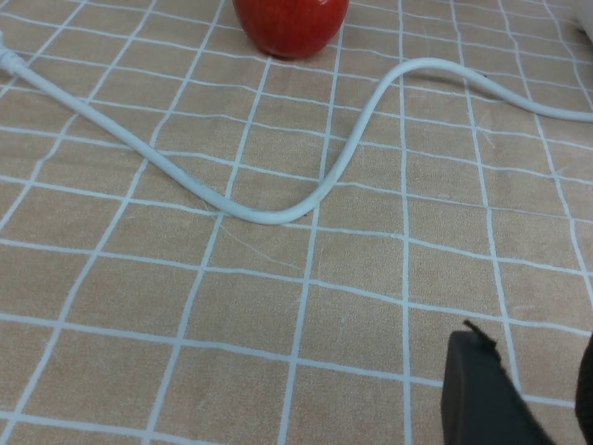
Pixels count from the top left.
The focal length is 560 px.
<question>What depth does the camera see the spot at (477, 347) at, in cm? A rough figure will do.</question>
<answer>~10 cm</answer>
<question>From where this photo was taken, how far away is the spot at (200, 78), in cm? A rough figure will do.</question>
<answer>~37 cm</answer>
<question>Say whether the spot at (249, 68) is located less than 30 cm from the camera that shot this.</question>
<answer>no</answer>
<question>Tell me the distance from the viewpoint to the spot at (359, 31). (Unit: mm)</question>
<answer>~443 mm</answer>
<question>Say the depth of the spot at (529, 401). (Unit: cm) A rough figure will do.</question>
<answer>~23 cm</answer>
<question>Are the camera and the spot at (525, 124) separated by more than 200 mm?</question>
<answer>yes</answer>
